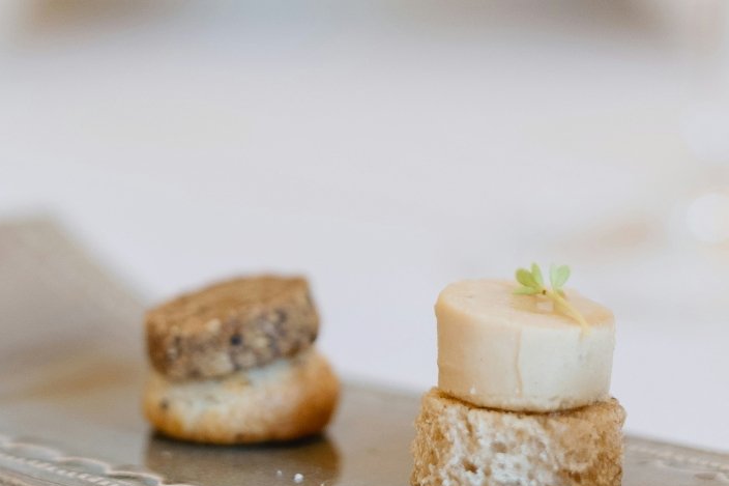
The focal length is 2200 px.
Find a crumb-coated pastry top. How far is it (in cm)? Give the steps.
Position in the image: (231, 327)
Edge pixels: (147, 347), (315, 307)
Apparent size = sqrt((315 - 147)**2 + (347 - 307)**2) = 173 px
True size ~ 2.9 cm
Distance = focal length * true size / apparent size = 2200 * 2.9 / 173 = 36.9 cm
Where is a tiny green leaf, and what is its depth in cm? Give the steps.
Position in the image: (549, 290)
Edge pixels: (520, 267), (589, 325)
Apparent size = sqrt((589 - 520)**2 + (325 - 267)**2) = 90 px
True size ~ 1.4 cm
Distance = focal length * true size / apparent size = 2200 * 1.4 / 90 = 34.2 cm
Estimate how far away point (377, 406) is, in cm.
39.5
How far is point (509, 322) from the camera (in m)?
0.33
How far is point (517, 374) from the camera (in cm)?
33.1
